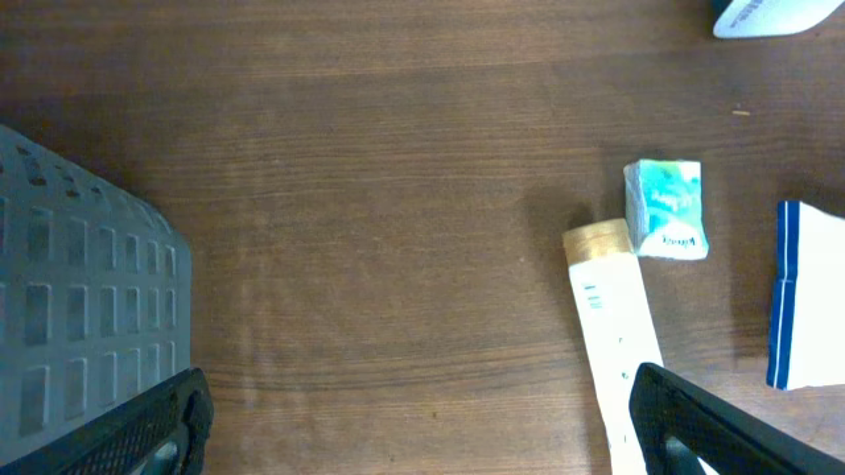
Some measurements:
The remaining forward travel before the fingers are even with the grey perforated basket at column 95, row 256 is 12 centimeters.
The lateral correction needed for the grey perforated basket is to the left.
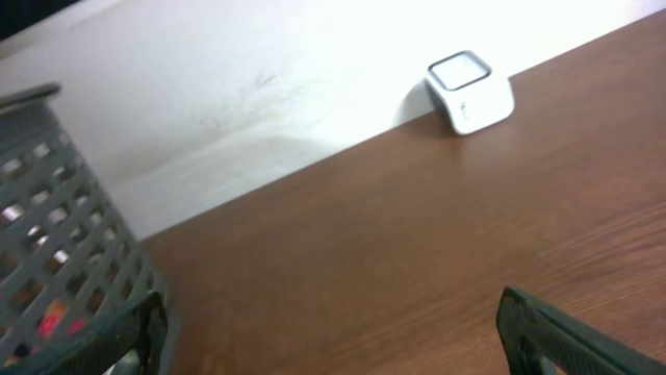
The remaining forward travel before the fingers are even with the grey basket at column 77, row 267 is 17 centimeters.
The lateral correction needed for the grey basket is to the left.
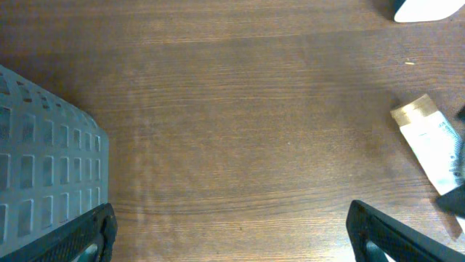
The remaining forward travel before the fingers are even with the grey basket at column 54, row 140 is 12 centimeters.
The lateral correction needed for the grey basket is to the left.
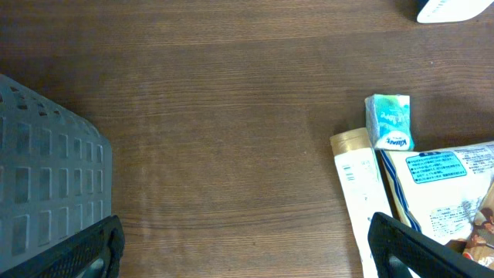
The remaining forward travel before the fingers are even with the grey basket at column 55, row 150 is 13 centimeters.
The lateral correction needed for the grey basket is to the left.
